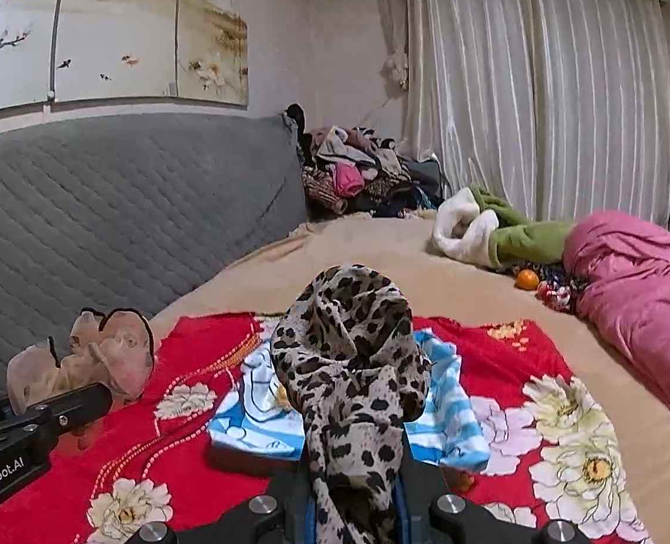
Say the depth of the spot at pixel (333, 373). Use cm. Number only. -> 11.1
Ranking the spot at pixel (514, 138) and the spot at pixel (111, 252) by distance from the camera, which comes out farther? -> spot at pixel (514, 138)
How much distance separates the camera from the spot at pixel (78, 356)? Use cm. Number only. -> 16.0
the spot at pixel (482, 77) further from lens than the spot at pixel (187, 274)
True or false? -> True.
